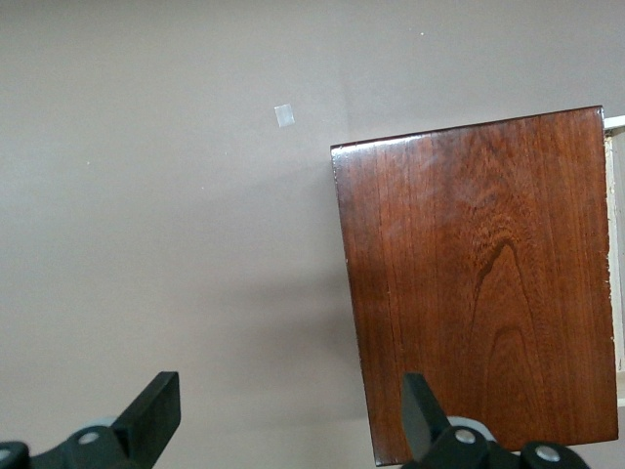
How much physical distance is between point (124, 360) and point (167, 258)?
0.628ft

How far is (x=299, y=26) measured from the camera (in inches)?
21.47

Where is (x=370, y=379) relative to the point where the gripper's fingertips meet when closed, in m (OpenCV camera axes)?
(0.068, 0.085, 0.230)

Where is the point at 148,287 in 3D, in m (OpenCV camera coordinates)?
(-0.269, 0.079, 0.608)

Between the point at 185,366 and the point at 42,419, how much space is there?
273mm

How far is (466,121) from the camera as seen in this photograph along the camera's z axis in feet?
1.82

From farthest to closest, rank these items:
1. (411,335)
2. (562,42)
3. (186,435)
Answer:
1. (186,435)
2. (562,42)
3. (411,335)

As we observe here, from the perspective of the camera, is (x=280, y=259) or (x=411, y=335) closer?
(x=411, y=335)

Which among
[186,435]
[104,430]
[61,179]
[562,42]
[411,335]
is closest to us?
[104,430]

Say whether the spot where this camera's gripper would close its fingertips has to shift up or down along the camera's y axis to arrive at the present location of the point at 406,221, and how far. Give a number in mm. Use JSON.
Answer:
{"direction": "up", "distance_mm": 79}

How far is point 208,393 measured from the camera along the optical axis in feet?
2.06

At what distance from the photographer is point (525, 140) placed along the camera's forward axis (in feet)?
1.17

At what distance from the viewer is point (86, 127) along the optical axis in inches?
22.71

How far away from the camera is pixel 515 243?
370 millimetres

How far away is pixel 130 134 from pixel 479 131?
49.4 cm

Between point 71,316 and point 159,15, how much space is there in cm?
49.3

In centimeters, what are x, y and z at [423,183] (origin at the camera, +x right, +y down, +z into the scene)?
(10.4, -5.4, 36.4)

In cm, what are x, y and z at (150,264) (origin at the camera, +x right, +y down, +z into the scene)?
(-26.3, 4.1, 60.2)

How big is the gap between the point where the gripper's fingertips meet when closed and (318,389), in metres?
0.49

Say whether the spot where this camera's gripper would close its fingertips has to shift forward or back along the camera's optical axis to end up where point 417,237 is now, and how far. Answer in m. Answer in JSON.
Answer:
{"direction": "forward", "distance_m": 0.208}

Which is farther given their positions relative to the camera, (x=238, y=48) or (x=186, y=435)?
(x=186, y=435)

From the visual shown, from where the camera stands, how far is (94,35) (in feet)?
1.83

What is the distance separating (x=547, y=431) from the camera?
15.62 inches

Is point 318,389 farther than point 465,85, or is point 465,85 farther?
point 318,389

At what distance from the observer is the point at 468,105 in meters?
0.55

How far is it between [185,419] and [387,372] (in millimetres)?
418

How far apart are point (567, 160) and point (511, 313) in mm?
157
